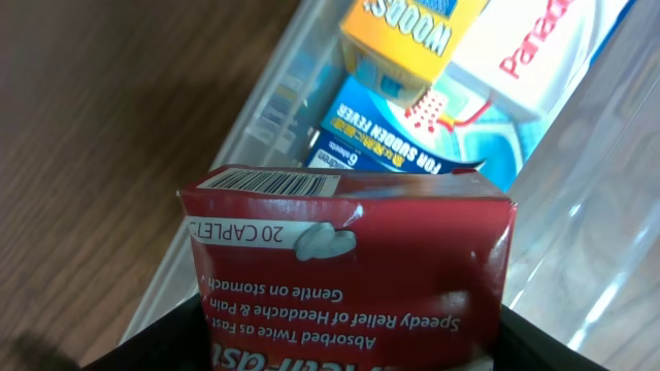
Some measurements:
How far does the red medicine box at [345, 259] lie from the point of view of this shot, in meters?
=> Roughly 0.067 meters.
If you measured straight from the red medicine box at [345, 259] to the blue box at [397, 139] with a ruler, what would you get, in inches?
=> Around 4.7 inches.
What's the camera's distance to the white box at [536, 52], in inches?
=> The camera is 5.6 inches from the white box at [536, 52].
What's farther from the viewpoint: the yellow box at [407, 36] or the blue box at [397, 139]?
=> The blue box is more distant.
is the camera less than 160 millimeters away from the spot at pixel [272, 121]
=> yes
